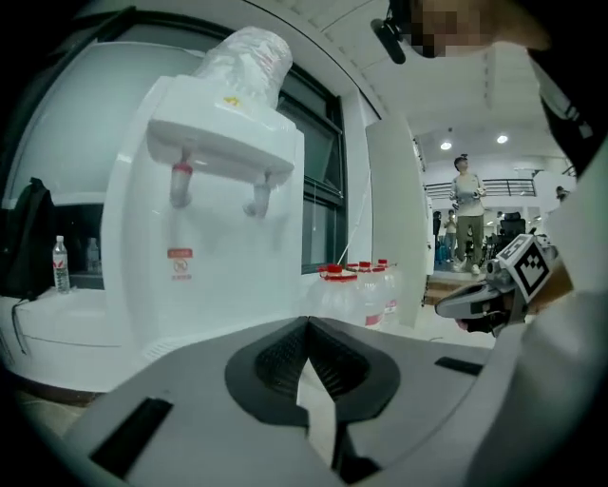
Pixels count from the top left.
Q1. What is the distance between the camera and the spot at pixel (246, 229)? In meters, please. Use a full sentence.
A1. Looking through the camera, the spot at pixel (246, 229) is about 0.23 metres away.

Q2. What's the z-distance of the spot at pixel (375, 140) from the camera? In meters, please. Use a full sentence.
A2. The spot at pixel (375, 140) is at a depth of 1.12 metres.

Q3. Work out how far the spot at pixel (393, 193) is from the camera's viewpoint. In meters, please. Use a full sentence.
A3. In camera coordinates, the spot at pixel (393, 193) has a depth of 1.03 metres.

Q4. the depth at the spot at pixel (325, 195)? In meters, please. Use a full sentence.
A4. From where the picture was taken, the spot at pixel (325, 195) is about 1.22 metres away.

